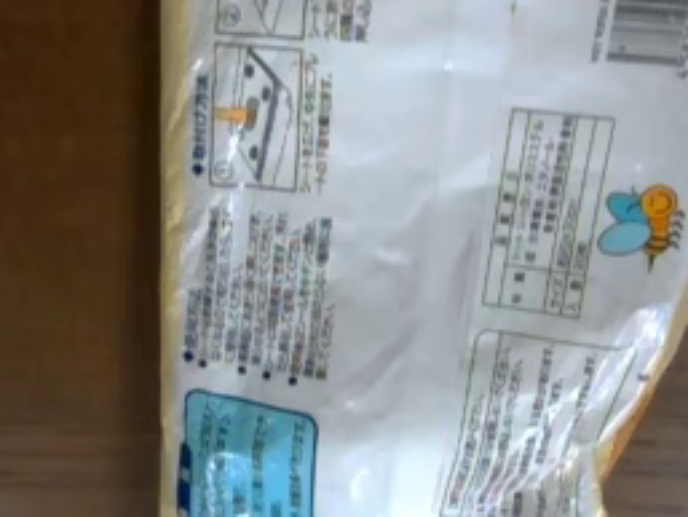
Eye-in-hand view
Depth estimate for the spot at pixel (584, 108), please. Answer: 17.3 centimetres
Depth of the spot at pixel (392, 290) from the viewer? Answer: 18.8 centimetres
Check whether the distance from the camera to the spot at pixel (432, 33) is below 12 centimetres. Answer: no
